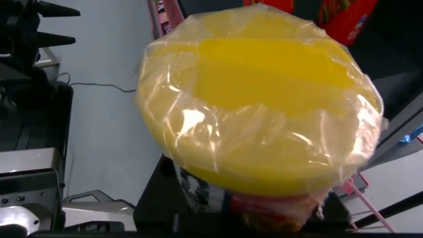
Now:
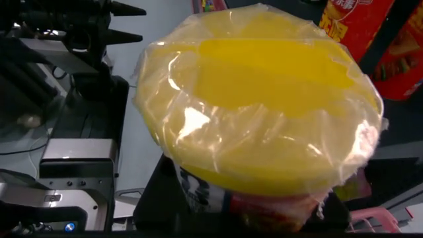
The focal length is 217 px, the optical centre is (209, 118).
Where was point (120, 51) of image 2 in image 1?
[65, 49]
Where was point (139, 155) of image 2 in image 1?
[92, 159]
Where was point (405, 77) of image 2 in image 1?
[345, 16]
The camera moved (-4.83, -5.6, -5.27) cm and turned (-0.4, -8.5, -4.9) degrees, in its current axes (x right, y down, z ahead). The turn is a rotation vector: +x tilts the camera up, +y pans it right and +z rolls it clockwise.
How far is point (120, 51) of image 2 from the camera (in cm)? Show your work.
Match in image 1: (65, 49)
Lens distortion: small
Without the rotation = (65, 49) rotated by (0.4, 8.5, 4.9) degrees = (113, 43)
Disparity in y = 43 - 51 = -8 px, too small to triangulate
Estimated depth ≈ 195.5 cm
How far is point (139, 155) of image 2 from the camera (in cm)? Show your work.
Match in image 1: (92, 159)
Lens distortion: small
Without the rotation = (92, 159) rotated by (0.4, 8.5, 4.9) degrees = (128, 147)
Disparity in x = 128 - 139 = -11 px
Pixels from centre = 128 - 209 = -81 px
Depth = (focal length · move right - pixels from centre · move ahead) / disparity = (217 · (-4.83) - (-81) · (-5.27)) / (-11) = (-1048.11 - 426.87) / (-11) = -1474.98 / (-11) = 134.1 cm
